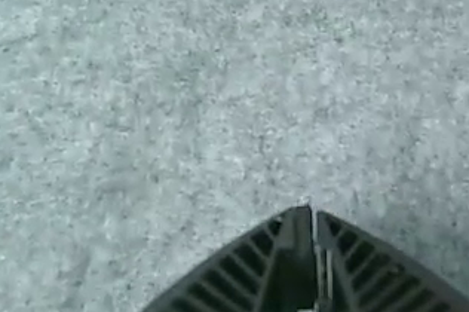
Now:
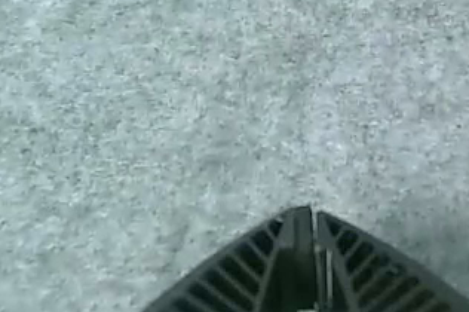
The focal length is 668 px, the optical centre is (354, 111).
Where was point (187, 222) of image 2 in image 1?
[88, 253]
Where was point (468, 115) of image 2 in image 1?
[361, 114]
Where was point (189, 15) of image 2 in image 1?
[77, 44]
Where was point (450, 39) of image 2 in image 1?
[340, 41]
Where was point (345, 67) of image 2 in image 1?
[237, 80]
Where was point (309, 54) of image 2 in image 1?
[201, 70]
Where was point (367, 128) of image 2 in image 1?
[263, 138]
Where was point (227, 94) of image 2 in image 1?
[121, 119]
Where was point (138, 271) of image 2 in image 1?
[41, 309]
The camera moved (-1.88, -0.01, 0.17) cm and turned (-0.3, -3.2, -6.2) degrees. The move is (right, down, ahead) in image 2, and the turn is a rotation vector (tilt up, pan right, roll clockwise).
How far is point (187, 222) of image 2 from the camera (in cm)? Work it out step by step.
In image 1: (88, 253)
Lens distortion: small
With the camera's turn undone = (88, 253) rotated by (0.3, 3.2, 6.2) degrees = (117, 220)
Shift in x = 117 - 187 = -70 px
Pixels from centre = 117 - 354 = -237 px
Depth = (focal length * move right - pixels from centre * move ahead) / shift = (668 * (-1.88) - (-237) * 0.17) / (-70) = (-1255.84 - (-40.29)) / (-70) = -1215.55 / (-70) = 17.4 cm
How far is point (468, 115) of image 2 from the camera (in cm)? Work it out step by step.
In image 1: (361, 114)
Lens distortion: small
With the camera's turn undone = (361, 114) rotated by (0.3, 3.2, 6.2) degrees = (398, 113)
Shift in x = 398 - 468 = -70 px
Pixels from centre = 398 - 354 = 44 px
Depth = (focal length * move right - pixels from centre * move ahead) / shift = (668 * (-1.88) - 44 * 0.17) / (-70) = (-1255.84 - 7.48) / (-70) = -1263.32 / (-70) = 18.0 cm
